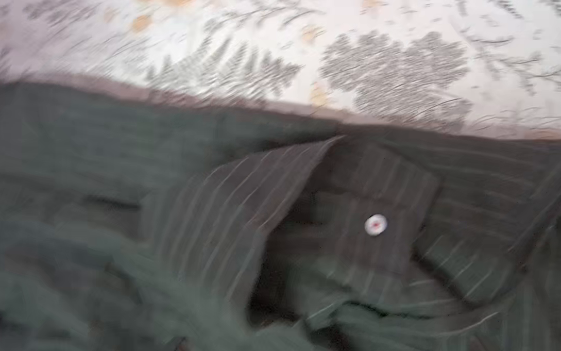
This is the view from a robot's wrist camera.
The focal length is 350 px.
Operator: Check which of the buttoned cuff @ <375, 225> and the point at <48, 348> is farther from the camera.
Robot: The point at <48, 348> is more distant.
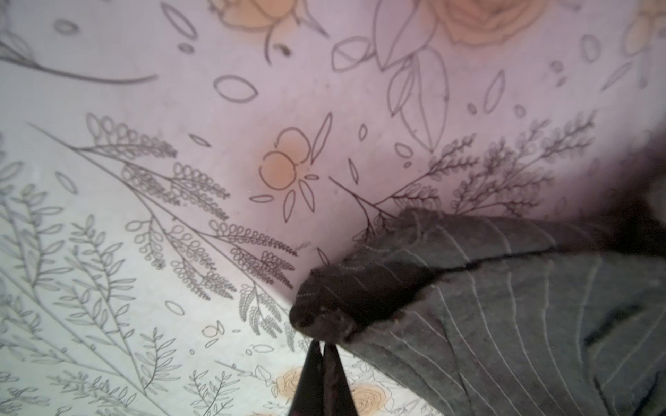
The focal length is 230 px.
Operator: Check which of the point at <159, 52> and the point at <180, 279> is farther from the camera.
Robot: The point at <180, 279> is more distant.
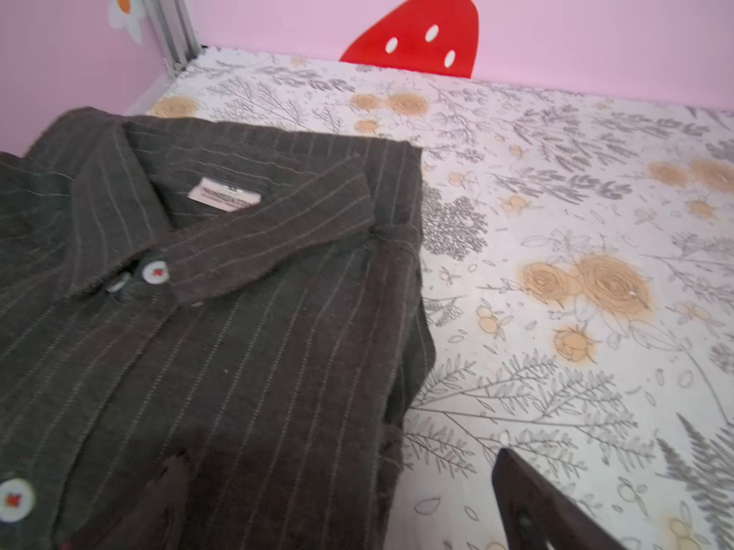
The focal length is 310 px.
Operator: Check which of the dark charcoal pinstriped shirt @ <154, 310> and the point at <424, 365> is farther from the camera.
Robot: The point at <424, 365> is more distant.
